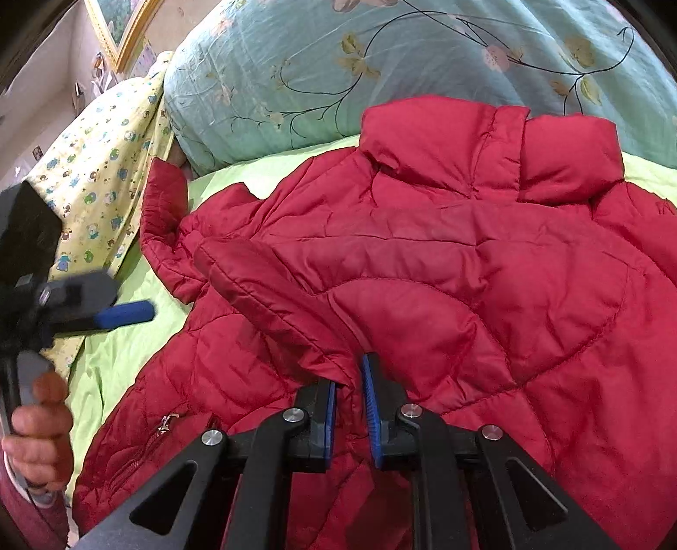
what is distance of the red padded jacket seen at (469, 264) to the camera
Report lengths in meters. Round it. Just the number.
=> 0.12
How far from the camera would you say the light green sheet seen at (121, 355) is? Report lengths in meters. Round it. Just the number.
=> 0.31
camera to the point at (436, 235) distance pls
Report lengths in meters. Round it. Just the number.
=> 0.14
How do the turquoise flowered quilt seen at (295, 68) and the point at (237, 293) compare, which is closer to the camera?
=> point at (237, 293)
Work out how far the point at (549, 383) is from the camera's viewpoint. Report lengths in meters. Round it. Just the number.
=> 0.08
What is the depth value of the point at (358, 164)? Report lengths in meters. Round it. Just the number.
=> 0.25
